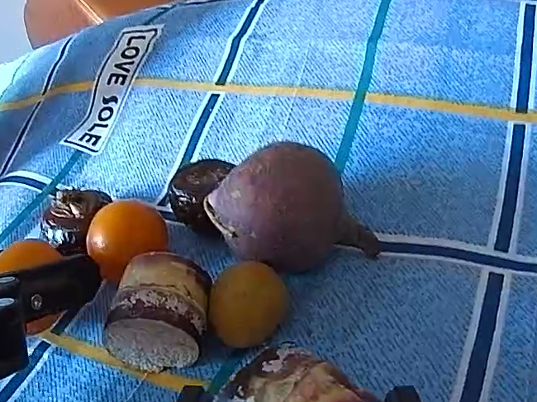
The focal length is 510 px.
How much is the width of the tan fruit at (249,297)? ~0.026 m.
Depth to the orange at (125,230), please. ~0.189 m.
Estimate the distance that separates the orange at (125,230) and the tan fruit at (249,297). ~0.062 m.
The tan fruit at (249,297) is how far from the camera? ~0.162 m.
